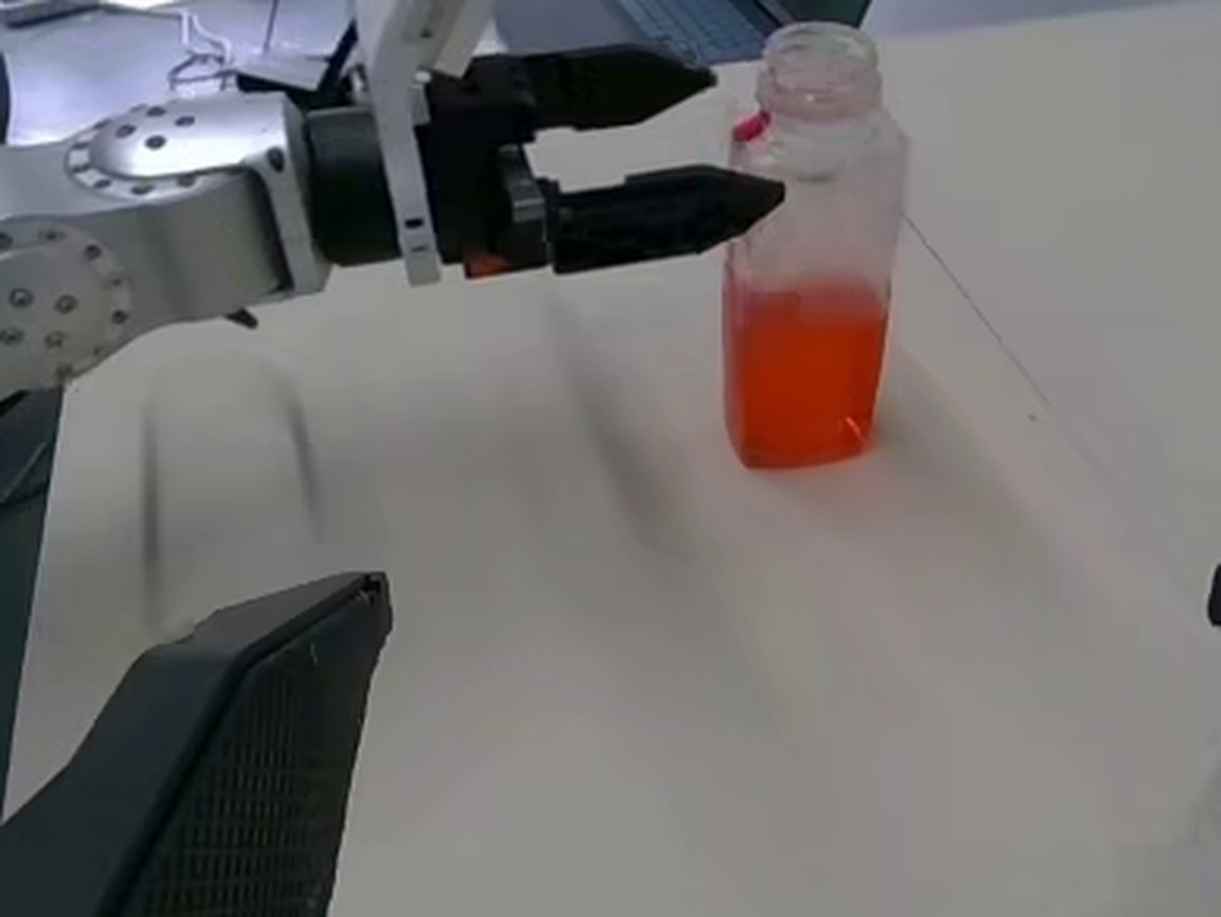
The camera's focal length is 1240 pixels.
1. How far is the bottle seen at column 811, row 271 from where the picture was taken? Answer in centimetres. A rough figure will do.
41cm
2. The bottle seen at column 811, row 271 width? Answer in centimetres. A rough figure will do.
6cm
